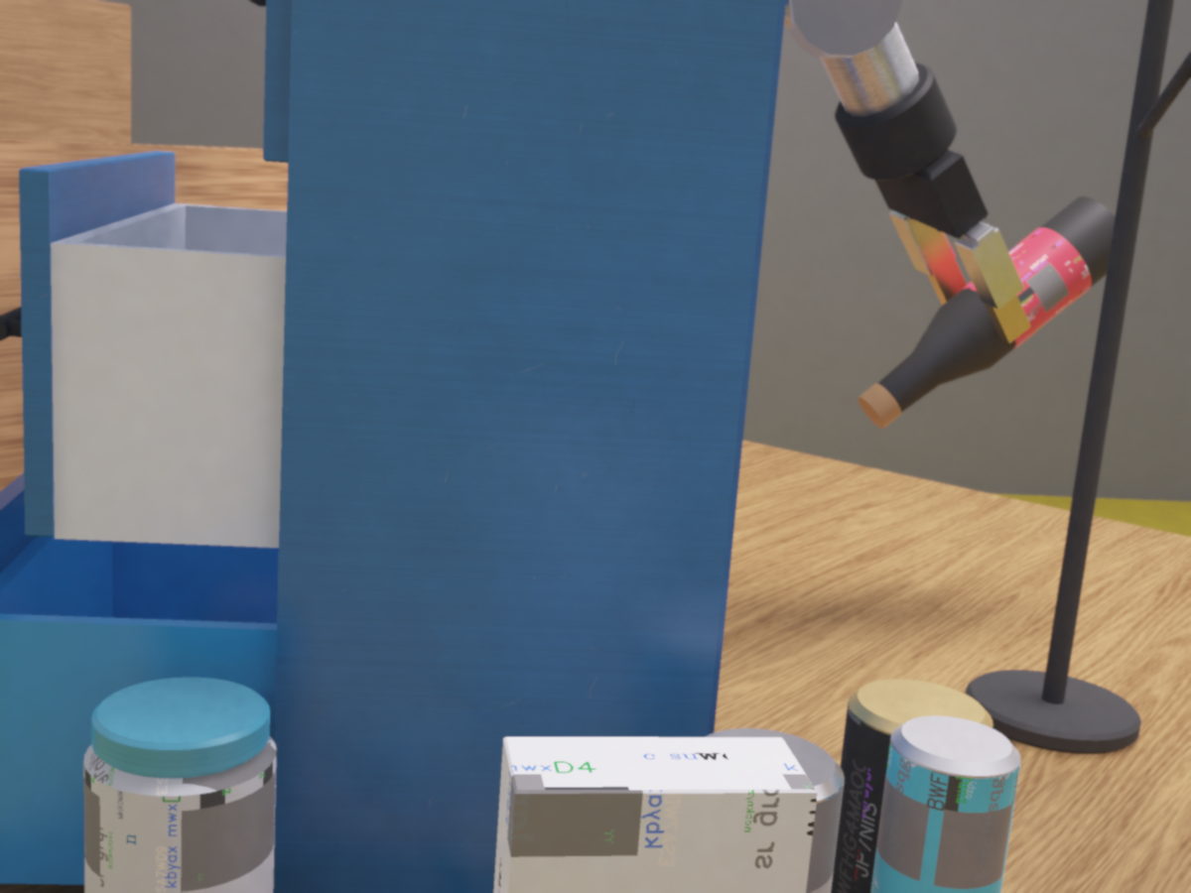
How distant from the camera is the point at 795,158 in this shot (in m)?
4.00

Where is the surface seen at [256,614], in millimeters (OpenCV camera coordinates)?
(-219, 109, 915)

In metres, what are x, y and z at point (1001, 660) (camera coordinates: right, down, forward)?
(0.307, 0.162, 1.070)

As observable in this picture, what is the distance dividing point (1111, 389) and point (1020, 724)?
224 mm

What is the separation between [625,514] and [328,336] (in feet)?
0.50

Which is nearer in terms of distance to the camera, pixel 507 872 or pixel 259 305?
pixel 507 872

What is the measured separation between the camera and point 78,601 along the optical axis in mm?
817

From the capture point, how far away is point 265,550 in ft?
2.97

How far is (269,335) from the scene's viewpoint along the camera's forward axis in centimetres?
61.6

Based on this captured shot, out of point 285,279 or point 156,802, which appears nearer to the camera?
point 156,802

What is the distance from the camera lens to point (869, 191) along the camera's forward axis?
13.288 ft

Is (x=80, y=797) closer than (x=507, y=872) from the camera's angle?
No

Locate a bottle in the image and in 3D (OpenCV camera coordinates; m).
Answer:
[970, 324], at (0.278, -0.090, 1.050)

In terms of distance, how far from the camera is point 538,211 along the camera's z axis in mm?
603

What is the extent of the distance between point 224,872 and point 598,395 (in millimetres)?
252

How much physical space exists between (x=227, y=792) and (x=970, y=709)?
13.06 inches

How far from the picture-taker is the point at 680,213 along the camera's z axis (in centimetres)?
60.8

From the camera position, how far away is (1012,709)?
939 mm
